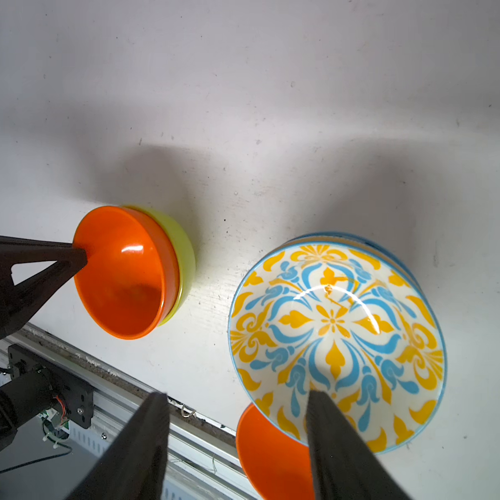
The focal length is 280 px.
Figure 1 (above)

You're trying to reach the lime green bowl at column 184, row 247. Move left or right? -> left
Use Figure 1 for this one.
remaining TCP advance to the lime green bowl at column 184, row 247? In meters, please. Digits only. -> 0.170
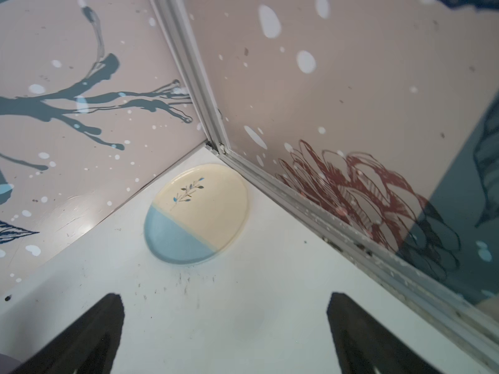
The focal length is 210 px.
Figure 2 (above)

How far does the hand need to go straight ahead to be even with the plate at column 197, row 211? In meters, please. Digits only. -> 0.267
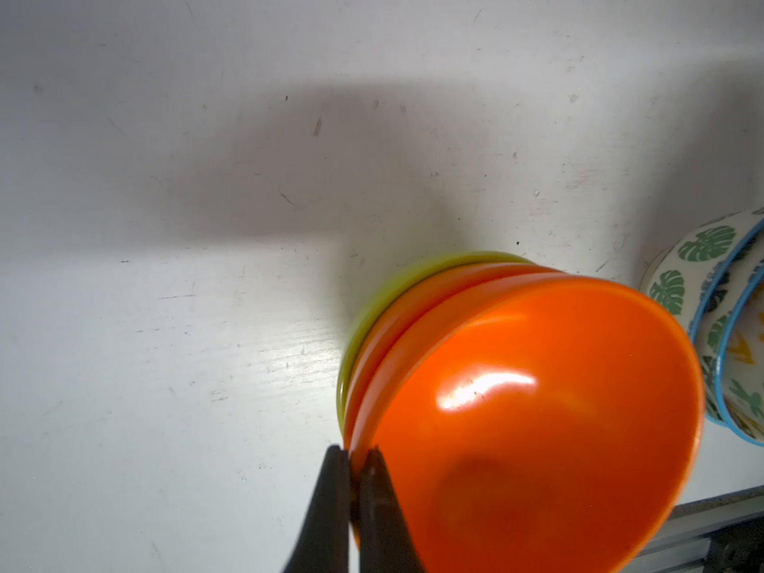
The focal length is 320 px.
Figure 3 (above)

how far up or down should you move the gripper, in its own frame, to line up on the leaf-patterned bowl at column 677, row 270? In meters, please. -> up by 0.014
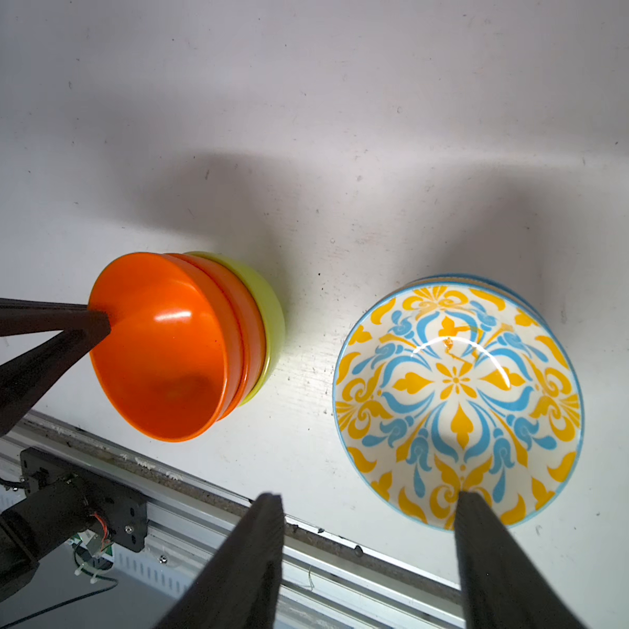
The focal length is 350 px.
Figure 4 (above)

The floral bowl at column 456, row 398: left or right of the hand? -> right
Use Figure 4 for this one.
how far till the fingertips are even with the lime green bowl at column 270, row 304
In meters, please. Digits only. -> 0.178
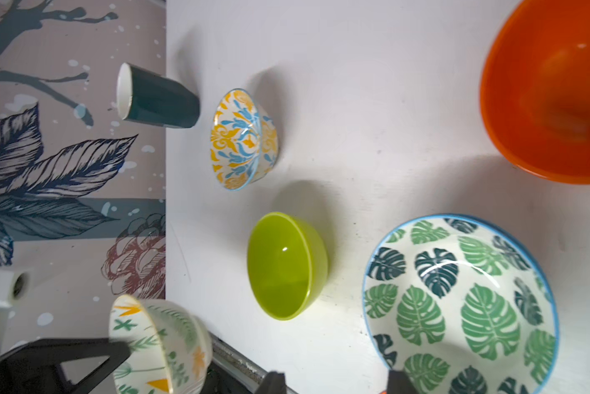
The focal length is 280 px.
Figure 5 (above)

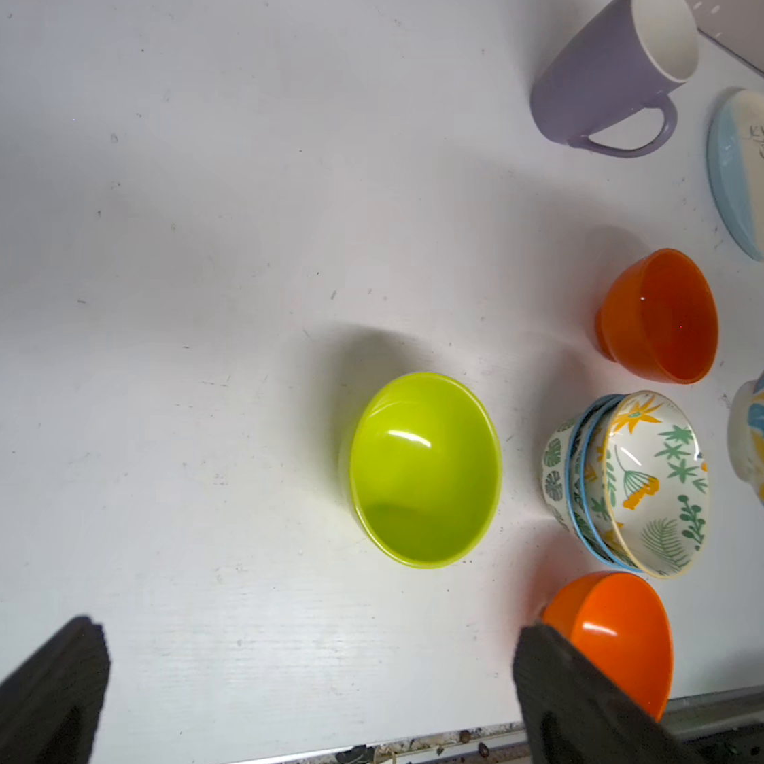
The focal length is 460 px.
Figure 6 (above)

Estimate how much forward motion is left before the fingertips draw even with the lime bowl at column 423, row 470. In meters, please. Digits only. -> 0.201
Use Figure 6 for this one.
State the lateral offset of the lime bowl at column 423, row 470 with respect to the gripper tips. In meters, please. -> right by 0.077
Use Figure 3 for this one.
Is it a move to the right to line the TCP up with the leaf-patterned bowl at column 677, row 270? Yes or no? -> yes
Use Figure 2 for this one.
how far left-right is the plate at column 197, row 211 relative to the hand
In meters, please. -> left by 0.054
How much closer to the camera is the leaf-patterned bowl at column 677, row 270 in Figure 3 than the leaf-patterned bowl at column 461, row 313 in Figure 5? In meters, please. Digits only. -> 0.045
